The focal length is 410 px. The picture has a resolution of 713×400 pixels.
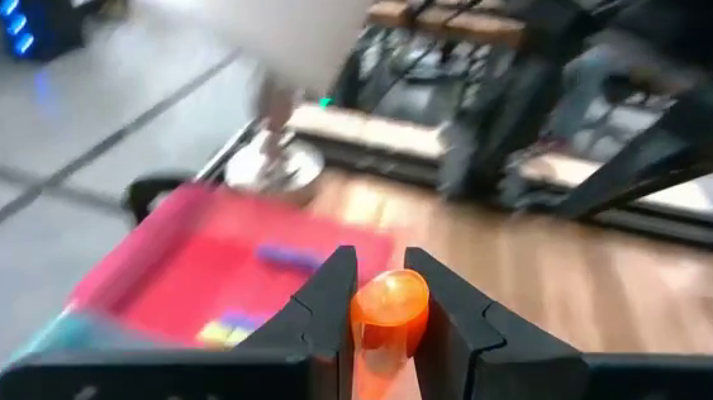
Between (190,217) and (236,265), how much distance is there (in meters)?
0.083

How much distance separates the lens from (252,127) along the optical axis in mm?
653

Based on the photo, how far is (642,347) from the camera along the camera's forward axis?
43.4cm

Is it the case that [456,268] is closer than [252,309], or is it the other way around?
[252,309]

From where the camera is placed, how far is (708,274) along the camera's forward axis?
0.532 m

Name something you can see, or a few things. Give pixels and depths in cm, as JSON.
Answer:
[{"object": "short orange marker pen", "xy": [386, 309], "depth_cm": 7.6}]

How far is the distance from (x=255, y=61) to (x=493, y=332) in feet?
1.041

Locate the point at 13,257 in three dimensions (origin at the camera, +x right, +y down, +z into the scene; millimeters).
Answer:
(-1265, 213, 1472)

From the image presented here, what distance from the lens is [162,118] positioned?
2.356 metres

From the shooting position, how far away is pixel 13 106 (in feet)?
7.555

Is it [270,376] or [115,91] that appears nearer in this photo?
[270,376]

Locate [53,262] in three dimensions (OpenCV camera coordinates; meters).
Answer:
(-1.110, 0.230, 1.469)

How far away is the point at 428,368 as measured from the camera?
81mm

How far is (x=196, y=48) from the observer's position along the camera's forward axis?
3.264m

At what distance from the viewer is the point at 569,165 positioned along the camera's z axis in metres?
0.663

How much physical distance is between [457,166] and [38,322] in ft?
4.647

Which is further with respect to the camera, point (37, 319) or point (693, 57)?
point (37, 319)

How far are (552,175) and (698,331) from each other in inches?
10.39
